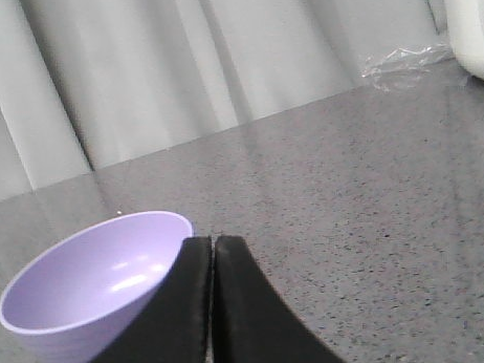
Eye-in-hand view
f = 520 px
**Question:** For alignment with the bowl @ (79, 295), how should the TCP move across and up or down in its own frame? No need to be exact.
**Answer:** Move the gripper 10 cm left and 17 cm down.

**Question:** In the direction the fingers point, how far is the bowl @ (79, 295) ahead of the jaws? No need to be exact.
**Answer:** The bowl @ (79, 295) is 22 cm ahead.

